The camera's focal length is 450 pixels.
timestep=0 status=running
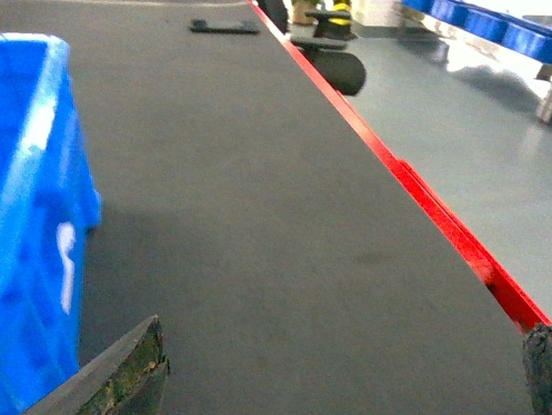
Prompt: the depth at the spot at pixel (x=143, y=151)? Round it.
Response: around 63 cm

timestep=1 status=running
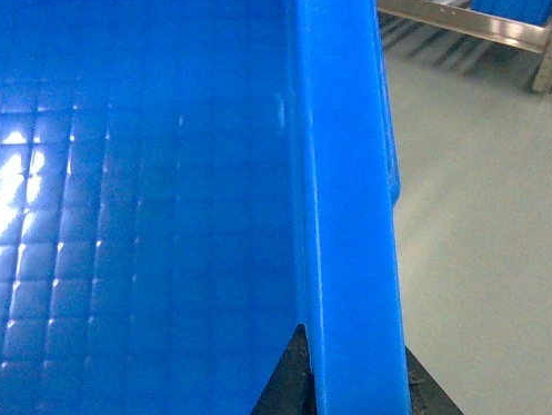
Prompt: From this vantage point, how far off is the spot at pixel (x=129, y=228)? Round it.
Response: around 25 cm

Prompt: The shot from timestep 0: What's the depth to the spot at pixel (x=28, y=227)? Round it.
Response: around 24 cm

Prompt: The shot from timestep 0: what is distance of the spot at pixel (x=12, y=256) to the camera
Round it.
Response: around 20 cm

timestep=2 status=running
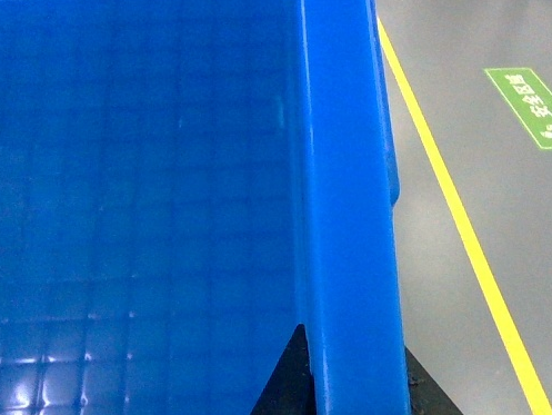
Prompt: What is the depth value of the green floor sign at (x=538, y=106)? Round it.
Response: around 213 cm

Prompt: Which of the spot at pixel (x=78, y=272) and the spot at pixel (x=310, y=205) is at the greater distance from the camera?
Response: the spot at pixel (x=78, y=272)

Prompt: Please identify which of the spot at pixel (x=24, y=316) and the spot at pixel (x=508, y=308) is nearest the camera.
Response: the spot at pixel (x=24, y=316)

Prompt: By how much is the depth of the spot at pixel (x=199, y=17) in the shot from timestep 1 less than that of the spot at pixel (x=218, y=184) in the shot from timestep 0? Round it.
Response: 29 cm

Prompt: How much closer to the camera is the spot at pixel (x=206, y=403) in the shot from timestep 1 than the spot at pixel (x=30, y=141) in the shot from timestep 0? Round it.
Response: 6 cm

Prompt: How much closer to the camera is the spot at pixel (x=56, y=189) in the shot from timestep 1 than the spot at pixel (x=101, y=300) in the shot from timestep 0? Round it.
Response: 14 cm

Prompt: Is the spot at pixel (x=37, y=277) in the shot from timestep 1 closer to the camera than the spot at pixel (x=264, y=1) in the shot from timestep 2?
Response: yep

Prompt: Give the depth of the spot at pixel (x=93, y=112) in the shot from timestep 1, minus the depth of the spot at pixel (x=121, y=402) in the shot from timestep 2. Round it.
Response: 5 cm

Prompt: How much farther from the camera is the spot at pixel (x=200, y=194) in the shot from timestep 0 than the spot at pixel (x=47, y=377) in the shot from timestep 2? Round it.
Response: 32 cm

